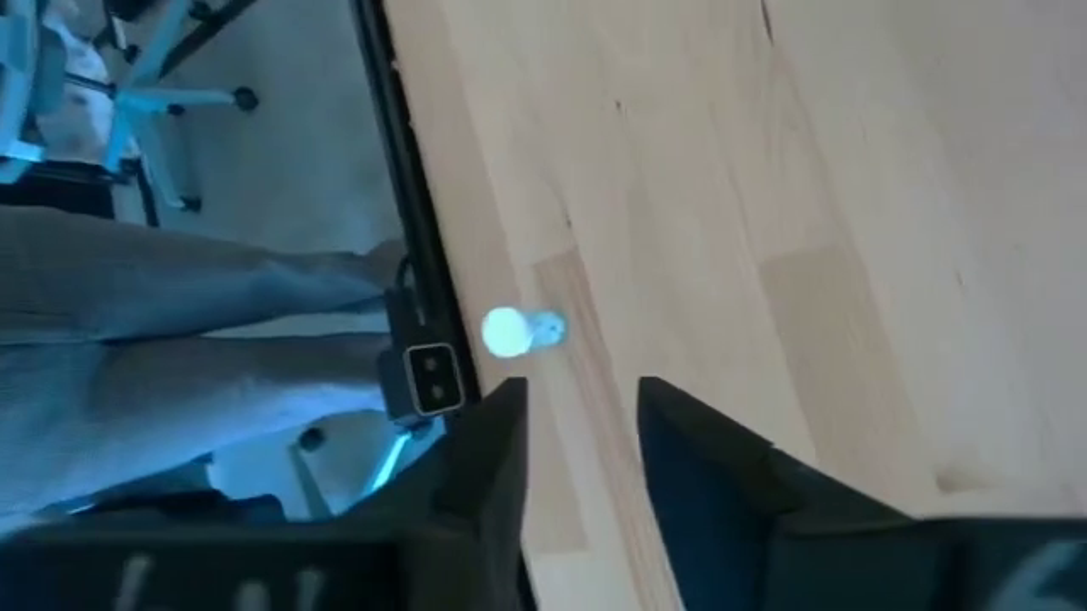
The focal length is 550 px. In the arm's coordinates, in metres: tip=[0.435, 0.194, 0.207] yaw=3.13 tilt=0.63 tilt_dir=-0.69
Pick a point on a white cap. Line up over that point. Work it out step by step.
White cap: at (506, 330)
Where the gripper would land: (754, 343)
Gap right in the image ≈ -0.114 m
Gap up in the image ≈ 0.007 m
Image right, in the arm's axes = (cos(yaw), sin(yaw)) = (cos(3.13), sin(3.13)) = (-1.000, 0.012)
Image up, in the arm's axes = (-sin(yaw), cos(yaw)) = (-0.012, -1.000)
Move = gap right × image right + gap up × image up = -0.114 × (-1.000, 0.012) + 0.007 × (-0.012, -1.000) = (0.114, -0.008) m
Target = tip + move = (0.435, 0.194) + (0.114, -0.008) = (0.549, 0.186) m
Length of the move = √(0.114² + (-0.008)²) = 0.114 m
Lined up before moving (within 0.02 m)? 0.114 ≥ 0.02, so no
